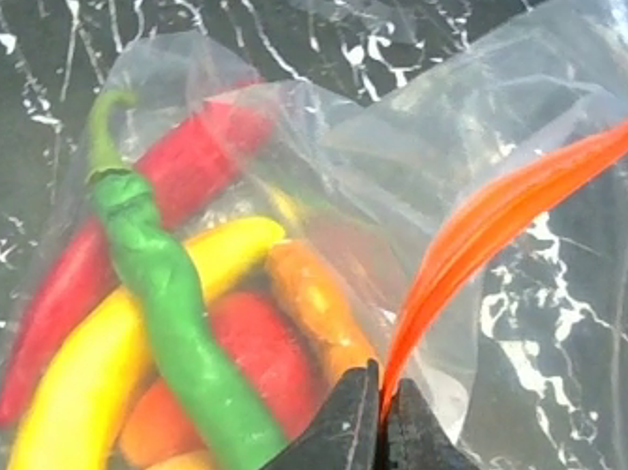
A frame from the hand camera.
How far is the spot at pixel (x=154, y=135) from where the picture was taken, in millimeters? The spot at pixel (x=154, y=135) sits about 343 mm away.
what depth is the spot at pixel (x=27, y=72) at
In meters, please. Roughly 0.338 m from the viewpoint.
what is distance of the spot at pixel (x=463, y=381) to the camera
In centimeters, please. The spot at pixel (x=463, y=381) sits about 34.1 cm away.
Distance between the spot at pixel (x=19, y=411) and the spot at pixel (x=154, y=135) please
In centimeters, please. Just about 12.0 cm.
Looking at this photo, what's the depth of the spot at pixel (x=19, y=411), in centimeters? Roughly 30.2 cm.
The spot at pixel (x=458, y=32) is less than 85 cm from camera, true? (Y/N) Y
